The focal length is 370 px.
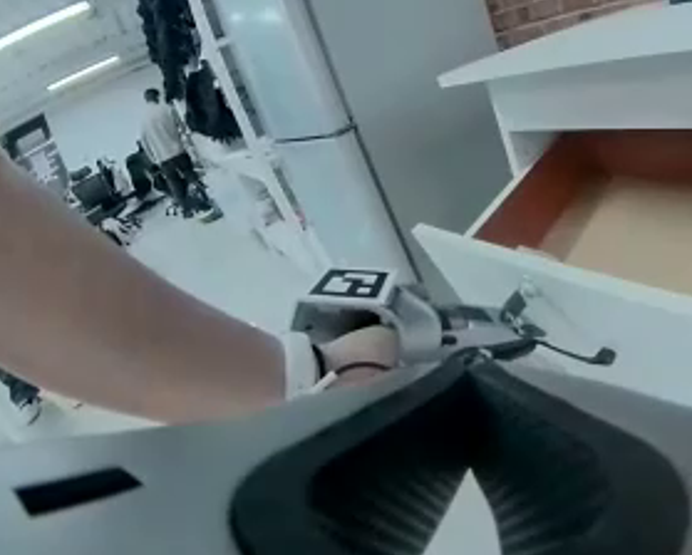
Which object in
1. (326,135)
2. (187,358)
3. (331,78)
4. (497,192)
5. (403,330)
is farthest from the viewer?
(497,192)

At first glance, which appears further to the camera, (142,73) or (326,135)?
(142,73)

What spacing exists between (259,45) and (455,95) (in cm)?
47.1

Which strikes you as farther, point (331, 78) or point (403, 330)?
point (331, 78)

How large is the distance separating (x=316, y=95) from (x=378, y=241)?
1.069 ft

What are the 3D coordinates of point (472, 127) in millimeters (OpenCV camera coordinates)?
(294, -359, 818)

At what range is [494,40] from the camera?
776mm

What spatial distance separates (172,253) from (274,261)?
4.465ft

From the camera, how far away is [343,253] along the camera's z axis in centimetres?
110.3

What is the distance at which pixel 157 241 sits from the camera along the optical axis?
12.209 feet

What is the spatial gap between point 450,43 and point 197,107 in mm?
762

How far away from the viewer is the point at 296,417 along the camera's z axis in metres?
0.088

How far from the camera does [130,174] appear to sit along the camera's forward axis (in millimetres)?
4772

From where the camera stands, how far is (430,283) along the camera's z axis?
0.884m

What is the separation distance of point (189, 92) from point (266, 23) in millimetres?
478

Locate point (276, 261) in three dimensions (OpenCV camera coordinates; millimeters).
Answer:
(-408, -88, 2315)

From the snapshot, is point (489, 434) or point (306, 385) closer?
point (489, 434)

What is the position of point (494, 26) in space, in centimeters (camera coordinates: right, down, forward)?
(37.6, -68.8, 81.8)

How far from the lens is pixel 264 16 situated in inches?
26.01

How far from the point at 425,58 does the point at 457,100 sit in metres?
0.131

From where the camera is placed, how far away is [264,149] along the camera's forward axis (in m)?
1.142

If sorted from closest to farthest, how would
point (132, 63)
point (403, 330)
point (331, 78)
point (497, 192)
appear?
point (403, 330)
point (331, 78)
point (497, 192)
point (132, 63)

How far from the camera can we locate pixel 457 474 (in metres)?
0.109
